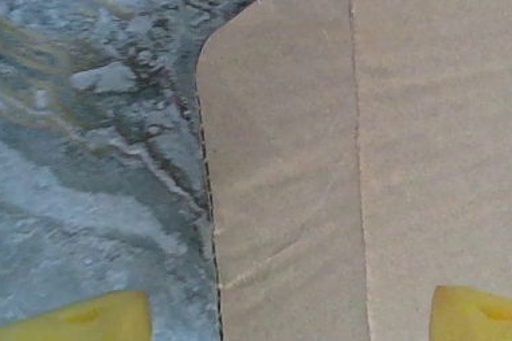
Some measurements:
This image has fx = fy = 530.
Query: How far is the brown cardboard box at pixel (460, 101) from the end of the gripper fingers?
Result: 15.5 cm
